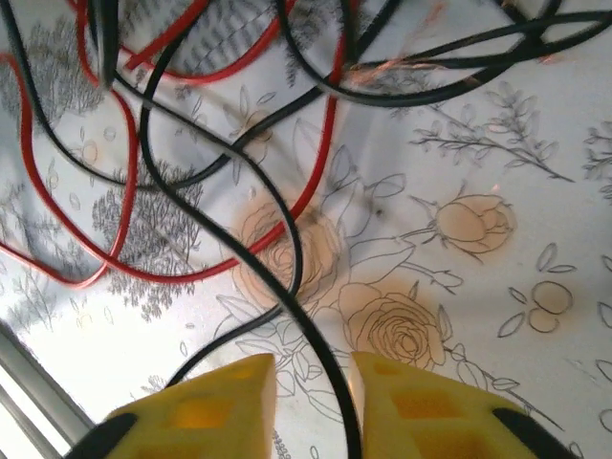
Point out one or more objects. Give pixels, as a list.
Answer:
- black cable [311,335]

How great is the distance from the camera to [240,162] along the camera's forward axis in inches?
4.93

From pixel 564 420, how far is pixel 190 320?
118mm

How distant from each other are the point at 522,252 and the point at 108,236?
0.15m

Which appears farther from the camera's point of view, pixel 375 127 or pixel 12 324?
pixel 12 324

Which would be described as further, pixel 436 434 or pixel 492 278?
pixel 492 278

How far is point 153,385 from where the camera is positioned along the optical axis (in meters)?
0.15

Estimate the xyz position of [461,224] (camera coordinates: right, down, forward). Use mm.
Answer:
(41, -1, 101)

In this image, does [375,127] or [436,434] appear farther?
[375,127]

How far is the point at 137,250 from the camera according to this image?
0.480 feet

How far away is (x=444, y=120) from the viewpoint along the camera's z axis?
10.2 cm

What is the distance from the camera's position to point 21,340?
178mm

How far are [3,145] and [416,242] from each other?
0.20 meters

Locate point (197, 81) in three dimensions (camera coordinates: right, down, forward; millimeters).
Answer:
(-39, -52, 131)

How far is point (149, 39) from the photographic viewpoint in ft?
0.46

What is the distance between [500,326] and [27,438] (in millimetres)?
216

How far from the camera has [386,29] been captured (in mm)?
106

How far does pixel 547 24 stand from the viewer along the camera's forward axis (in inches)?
3.60
